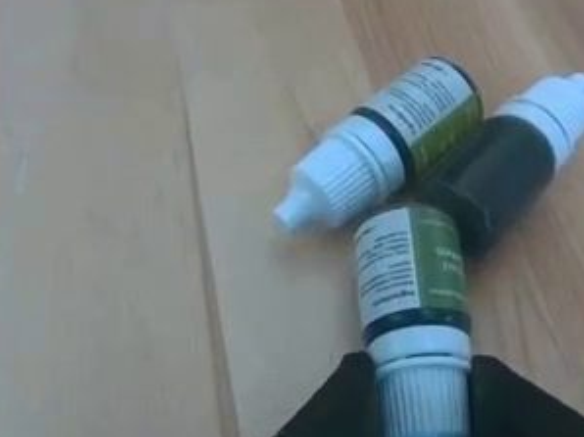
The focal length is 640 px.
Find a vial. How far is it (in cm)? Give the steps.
Position in the image: (408, 259)
Opposite edges: (374, 358), (469, 348)
Apparent span = √((469 − 374)² + (358 − 348)²) = 96 px
Physical span ≈ 1.6 cm
Depth = focal length × physical span / apparent span = 640 × 1.6 / 96 = 10.7 cm
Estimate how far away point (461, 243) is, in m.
0.12
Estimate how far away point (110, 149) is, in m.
0.14
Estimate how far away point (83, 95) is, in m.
0.15
